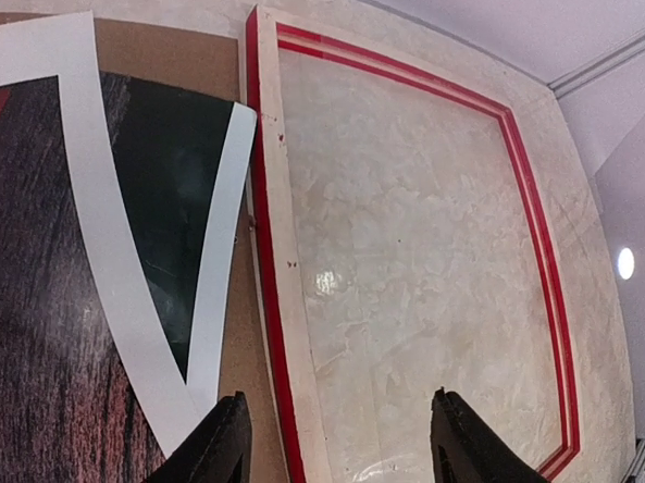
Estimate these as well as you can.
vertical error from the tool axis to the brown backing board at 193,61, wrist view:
Up: 3.3 inches.
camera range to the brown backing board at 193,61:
8.8 inches.
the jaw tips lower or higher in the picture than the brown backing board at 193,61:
Lower.
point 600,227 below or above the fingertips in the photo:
Above.
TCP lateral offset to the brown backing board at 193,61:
Left: 3.6 inches.
